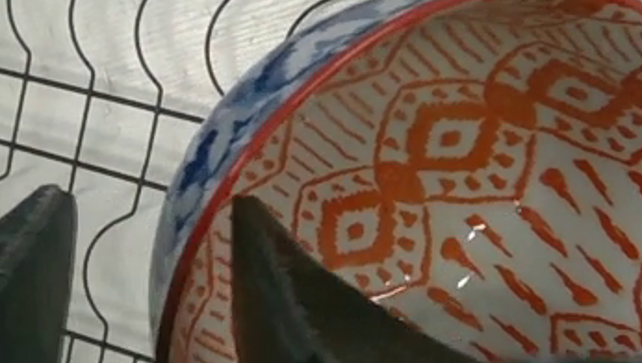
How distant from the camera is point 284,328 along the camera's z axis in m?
0.09

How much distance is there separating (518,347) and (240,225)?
10.5cm

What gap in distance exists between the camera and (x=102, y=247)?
403mm

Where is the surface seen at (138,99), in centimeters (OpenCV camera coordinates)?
(-9.0, -4.0, 38.4)

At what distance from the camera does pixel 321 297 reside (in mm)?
95

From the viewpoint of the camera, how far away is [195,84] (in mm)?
380

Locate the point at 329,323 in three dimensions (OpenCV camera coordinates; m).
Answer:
(0.000, 0.015, 0.087)

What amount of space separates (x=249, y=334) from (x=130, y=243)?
28.9 cm

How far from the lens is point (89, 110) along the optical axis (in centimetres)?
38.8

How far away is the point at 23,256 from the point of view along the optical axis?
0.352ft

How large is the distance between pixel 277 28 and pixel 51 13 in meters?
0.11

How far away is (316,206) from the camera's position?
18.7 centimetres

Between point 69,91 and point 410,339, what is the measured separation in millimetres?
337

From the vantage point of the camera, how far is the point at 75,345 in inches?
16.47

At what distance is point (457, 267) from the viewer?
0.683ft

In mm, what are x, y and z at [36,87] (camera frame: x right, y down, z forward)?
(-144, -47, 389)
